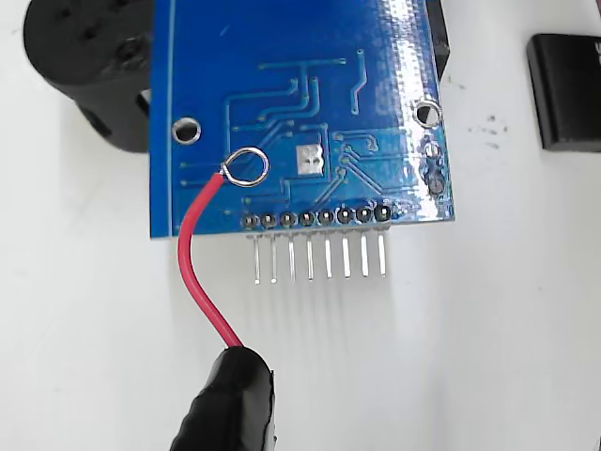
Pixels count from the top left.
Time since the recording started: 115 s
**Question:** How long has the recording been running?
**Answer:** 115 seconds

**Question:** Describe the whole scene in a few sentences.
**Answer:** A blue circuit board with a row of metal pins lies on a white surface. A red wire with a looped bare end reaches over the board from a black holder at the bottom. Dark objects sit at the upper left and upper right.

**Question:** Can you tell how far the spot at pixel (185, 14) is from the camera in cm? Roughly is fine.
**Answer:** 20 centimeters

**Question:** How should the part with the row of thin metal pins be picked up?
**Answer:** By its edges, without bending the pins

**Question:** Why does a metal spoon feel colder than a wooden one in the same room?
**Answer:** Metal conducts heat away from your hand faster than wood does.

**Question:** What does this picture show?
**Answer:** It shows a red wire with a bare metal loop at its tip held over a blue circuit board on a white surface.

